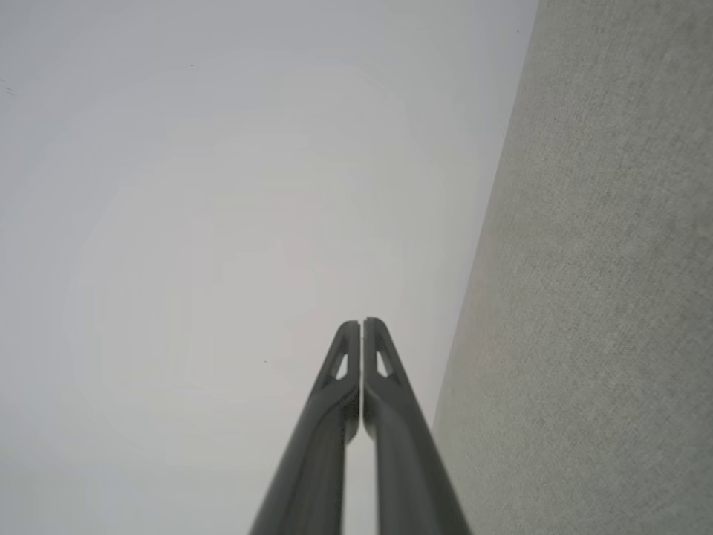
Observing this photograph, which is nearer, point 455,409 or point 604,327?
point 604,327

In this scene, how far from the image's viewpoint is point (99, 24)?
418 millimetres

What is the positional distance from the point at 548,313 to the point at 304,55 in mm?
424

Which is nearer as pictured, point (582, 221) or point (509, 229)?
point (582, 221)

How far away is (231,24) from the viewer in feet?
1.454

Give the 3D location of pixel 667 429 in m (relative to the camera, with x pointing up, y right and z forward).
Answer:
(-0.069, 0.132, 0.151)

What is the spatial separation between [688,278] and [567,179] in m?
0.105

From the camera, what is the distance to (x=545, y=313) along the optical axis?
24.5 centimetres

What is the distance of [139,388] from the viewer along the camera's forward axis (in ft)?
2.133

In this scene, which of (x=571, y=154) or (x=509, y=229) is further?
(x=509, y=229)

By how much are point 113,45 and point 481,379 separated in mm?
569

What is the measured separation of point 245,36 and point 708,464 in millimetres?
555

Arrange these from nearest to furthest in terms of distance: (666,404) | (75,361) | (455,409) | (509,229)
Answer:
(666,404), (509,229), (455,409), (75,361)

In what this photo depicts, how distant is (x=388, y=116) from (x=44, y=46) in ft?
1.415

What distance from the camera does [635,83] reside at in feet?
0.569

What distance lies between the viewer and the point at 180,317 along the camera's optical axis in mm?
598

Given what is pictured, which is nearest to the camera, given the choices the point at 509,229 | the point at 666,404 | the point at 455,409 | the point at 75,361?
the point at 666,404

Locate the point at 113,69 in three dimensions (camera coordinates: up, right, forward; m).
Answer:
(0.245, -0.301, 0.440)

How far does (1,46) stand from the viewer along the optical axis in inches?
16.25

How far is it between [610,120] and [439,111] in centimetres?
34.5

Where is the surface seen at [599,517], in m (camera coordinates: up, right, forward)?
(-0.133, 0.129, 0.188)

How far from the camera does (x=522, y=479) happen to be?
0.268 meters

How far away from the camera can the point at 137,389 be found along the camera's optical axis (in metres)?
0.651
